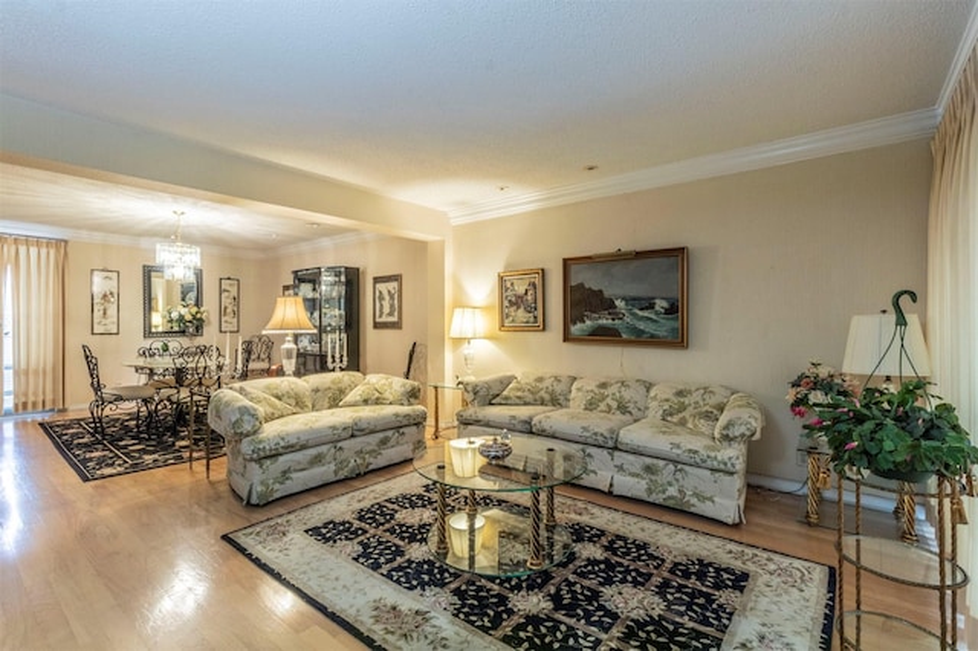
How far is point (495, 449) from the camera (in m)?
2.93
